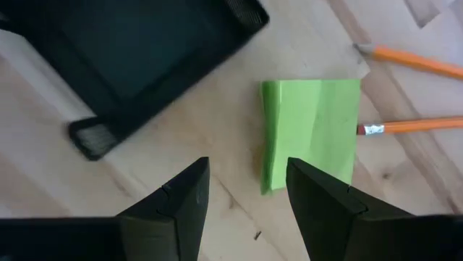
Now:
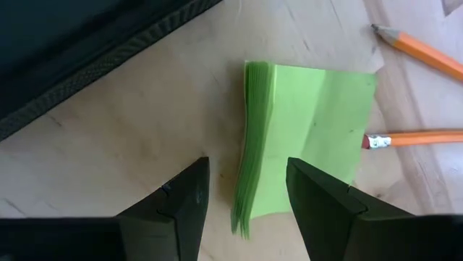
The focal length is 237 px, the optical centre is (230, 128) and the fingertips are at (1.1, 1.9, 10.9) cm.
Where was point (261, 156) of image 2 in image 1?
[274, 149]
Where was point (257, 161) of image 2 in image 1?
[271, 152]
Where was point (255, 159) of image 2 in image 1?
[270, 151]
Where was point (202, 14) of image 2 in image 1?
[233, 56]
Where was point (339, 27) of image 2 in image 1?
[328, 49]
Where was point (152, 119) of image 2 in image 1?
[208, 123]
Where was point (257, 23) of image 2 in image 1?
[268, 55]
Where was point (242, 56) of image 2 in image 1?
[261, 77]
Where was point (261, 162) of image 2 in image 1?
[274, 153]
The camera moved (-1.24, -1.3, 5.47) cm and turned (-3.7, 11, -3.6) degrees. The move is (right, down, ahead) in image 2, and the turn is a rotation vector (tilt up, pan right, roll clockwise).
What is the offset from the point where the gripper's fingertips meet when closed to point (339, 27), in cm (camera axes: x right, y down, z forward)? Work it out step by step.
Same point in image 1: (328, 49)
Lens distortion: small
With the camera's turn undone = (328, 49) rotated by (3.7, -11, 3.6) degrees = (285, 42)
Disparity in x = 285 - 339 = -54 px
Pixels from centre = 285 - 230 = 55 px
Depth = (focal length * move right - pixels from centre * move ahead) / disparity = (237 * (-1.24) - 55 * 5.47) / (-54) = (-293.88 - 300.85) / (-54) = -594.73 / (-54) = 11.0 cm
Right of the camera = (x - centre x) * depth / focal length = (339 - 230) * 11.0 / 237 = 5.1 cm
Down from the camera = (y - centre y) * depth / focal length = (27 - 128) * 11.0 / 237 = -4.7 cm
From the fingertips = (right, down, depth) - fingertips = (5.1, -4.7, 11.0) - (1.1, 1.9, 10.9) = (4.0, -6.6, 0.1) cm
Between the fingers? no
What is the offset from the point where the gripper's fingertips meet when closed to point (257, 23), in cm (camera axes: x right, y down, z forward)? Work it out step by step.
Same point in image 1: (268, 55)
Lens distortion: small
With the camera's turn undone = (268, 55) rotated by (3.7, -11, 3.6) degrees = (228, 40)
Disparity in x = 228 - 257 = -29 px
Pixels from centre = 228 - 230 = -2 px
Depth = (focal length * move right - pixels from centre * move ahead) / disparity = (237 * (-1.24) - (-2) * 5.47) / (-29) = (-293.88 - (-10.94)) / (-29) = -282.94 / (-29) = 9.8 cm
Right of the camera = (x - centre x) * depth / focal length = (257 - 230) * 9.8 / 237 = 1.1 cm
Down from the camera = (y - centre y) * depth / focal length = (23 - 128) * 9.8 / 237 = -4.3 cm
From the fingertips = (right, down, depth) - fingertips = (1.1, -4.3, 9.8) - (1.1, 1.9, 10.9) = (0.0, -6.2, -1.1) cm
Between the fingers? no
